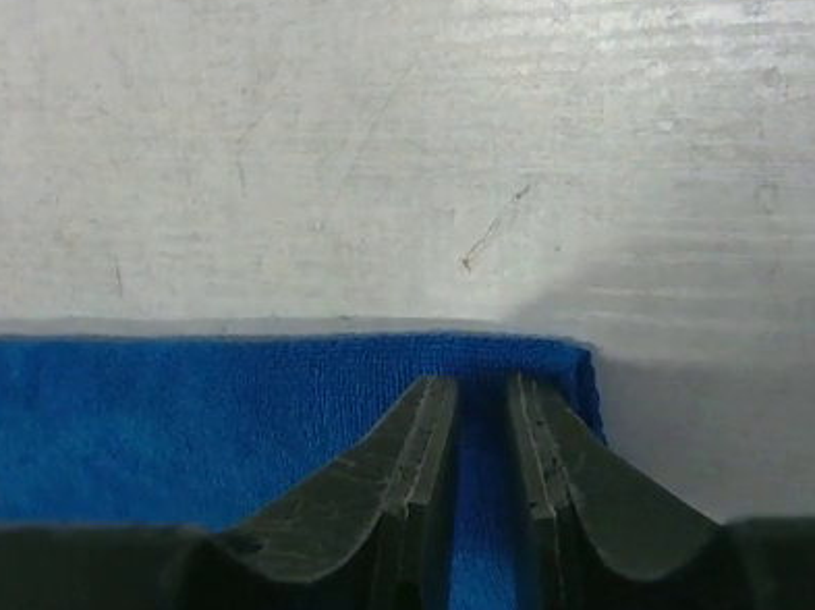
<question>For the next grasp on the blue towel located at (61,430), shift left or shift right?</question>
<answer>left</answer>
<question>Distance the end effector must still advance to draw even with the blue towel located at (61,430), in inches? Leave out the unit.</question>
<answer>1</answer>
